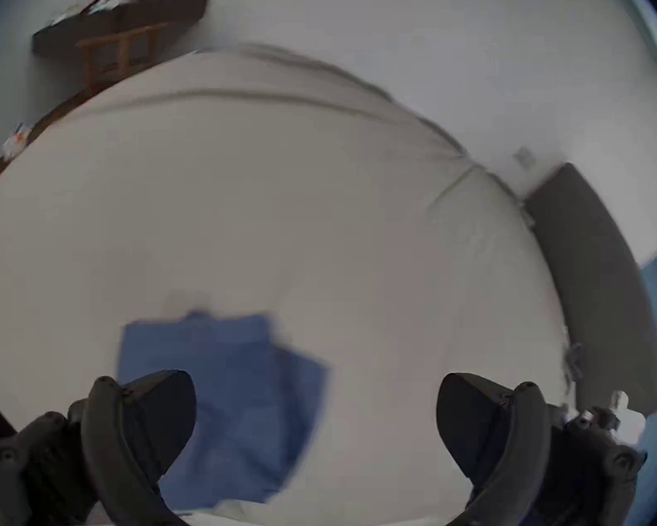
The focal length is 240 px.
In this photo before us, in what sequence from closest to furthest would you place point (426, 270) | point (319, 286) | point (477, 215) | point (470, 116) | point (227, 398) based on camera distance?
point (227, 398), point (319, 286), point (426, 270), point (477, 215), point (470, 116)

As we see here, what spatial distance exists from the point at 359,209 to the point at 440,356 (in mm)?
274

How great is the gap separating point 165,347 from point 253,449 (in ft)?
0.423

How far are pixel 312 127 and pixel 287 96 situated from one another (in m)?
0.154

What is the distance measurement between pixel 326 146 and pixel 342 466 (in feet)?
1.740

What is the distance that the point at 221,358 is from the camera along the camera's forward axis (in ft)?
0.665

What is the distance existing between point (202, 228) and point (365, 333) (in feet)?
0.791

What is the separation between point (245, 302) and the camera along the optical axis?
0.799 feet

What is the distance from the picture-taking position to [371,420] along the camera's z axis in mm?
237

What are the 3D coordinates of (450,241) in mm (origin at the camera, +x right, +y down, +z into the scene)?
(279, -50, 494)

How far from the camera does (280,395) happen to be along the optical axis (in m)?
0.210

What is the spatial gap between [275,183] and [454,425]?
1.159 feet

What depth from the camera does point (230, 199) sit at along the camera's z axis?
0.293 meters

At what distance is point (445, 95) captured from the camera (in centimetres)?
91.8

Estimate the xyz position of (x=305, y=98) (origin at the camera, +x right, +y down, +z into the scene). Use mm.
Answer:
(-59, -451, 542)

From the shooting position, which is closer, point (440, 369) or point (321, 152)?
point (440, 369)

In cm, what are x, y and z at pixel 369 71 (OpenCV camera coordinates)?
(21.3, -94.6, 91.1)

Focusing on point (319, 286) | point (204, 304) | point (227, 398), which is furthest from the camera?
point (319, 286)

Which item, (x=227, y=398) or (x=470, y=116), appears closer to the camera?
(x=227, y=398)

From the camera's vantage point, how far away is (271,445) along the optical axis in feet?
0.586

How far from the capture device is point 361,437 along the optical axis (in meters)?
0.222

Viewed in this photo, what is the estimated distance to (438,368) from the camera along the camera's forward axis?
0.313 metres

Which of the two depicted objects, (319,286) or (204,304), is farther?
(319,286)
